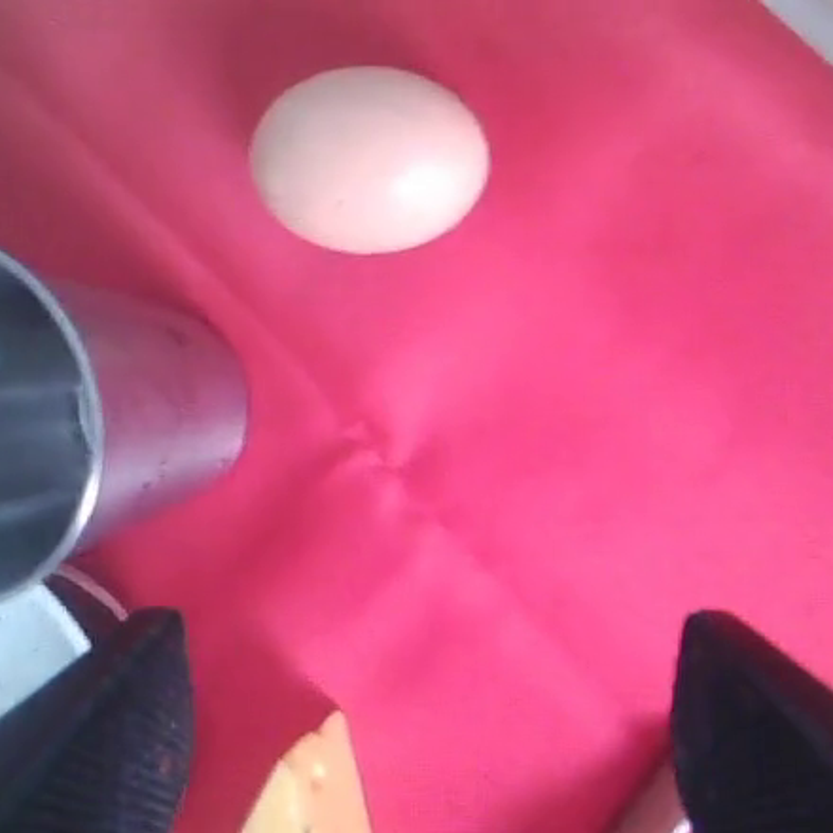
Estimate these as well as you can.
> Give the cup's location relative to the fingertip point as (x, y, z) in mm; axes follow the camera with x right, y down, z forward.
[-115, -35, 140]
